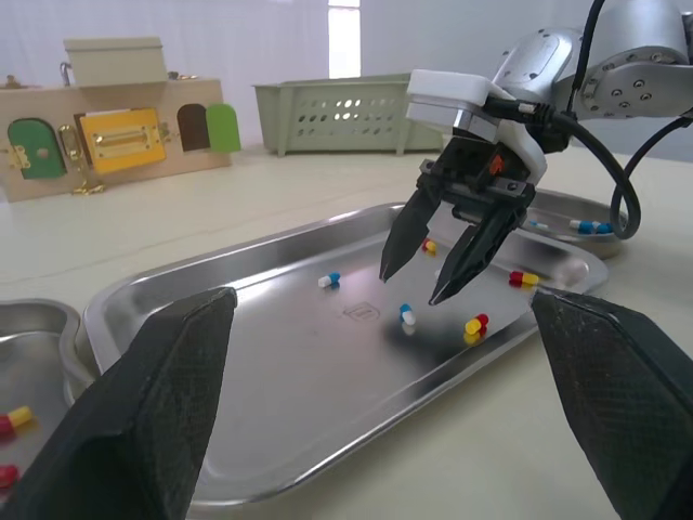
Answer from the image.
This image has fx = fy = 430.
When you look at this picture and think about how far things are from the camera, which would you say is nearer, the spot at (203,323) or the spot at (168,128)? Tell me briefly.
It looks like the spot at (203,323) is nearer.
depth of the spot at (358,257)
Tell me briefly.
Maybe 0.362 meters.
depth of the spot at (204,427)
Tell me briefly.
The depth is 0.079 meters.
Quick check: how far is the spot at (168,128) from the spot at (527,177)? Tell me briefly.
Around 0.558 meters.
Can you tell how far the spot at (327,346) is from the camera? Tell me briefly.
It's 0.252 meters away.
